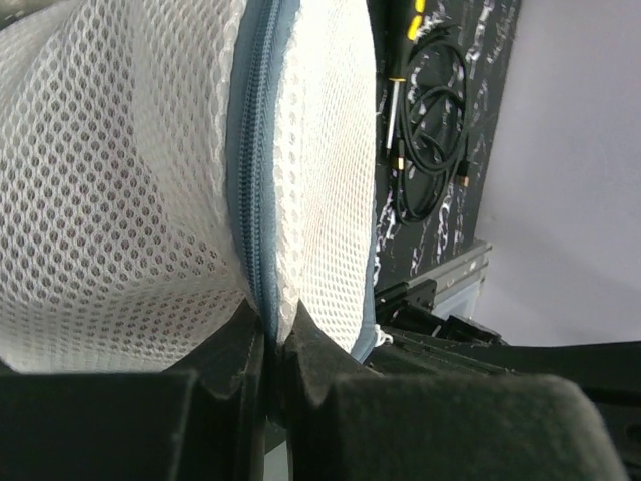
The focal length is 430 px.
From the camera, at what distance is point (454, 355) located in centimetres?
21.1

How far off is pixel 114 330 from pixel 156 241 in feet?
0.122

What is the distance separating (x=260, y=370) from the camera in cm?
8.2

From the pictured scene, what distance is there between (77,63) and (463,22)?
0.463 metres

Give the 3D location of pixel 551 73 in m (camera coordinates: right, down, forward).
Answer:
(0.316, -0.230, 0.623)

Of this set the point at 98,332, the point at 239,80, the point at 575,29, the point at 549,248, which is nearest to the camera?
the point at 239,80

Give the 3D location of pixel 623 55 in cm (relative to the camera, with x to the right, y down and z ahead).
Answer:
(37.8, -23.2, 57.6)

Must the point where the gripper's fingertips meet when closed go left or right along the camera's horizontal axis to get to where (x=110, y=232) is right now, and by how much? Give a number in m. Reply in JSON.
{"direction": "left", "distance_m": 0.047}

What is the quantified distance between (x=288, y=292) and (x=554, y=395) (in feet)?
0.237

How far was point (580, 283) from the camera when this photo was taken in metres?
0.658

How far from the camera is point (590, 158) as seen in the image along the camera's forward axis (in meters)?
0.612

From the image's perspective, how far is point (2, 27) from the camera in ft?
0.576

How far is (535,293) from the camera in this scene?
0.707 m

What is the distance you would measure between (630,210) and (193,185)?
2.144ft

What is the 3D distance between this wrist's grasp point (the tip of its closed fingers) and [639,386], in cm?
16.3

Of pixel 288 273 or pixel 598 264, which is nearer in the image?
pixel 288 273

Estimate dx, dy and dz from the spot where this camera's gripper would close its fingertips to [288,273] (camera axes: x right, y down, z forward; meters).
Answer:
(0.008, -0.011, -0.046)

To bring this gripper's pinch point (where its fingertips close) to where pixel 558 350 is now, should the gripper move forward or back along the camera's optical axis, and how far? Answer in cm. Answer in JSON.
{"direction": "forward", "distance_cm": 6.5}

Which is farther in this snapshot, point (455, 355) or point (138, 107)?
point (455, 355)

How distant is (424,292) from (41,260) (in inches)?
20.35

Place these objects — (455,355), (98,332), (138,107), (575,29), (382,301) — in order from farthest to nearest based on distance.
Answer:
(575,29), (382,301), (455,355), (98,332), (138,107)

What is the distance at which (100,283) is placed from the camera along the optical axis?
0.421 ft

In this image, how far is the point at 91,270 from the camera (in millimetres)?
127

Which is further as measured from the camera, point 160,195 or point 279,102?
point 160,195

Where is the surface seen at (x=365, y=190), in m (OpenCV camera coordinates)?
(0.021, -0.024, 0.216)

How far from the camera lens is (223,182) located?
0.098 meters

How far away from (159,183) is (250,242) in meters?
0.041
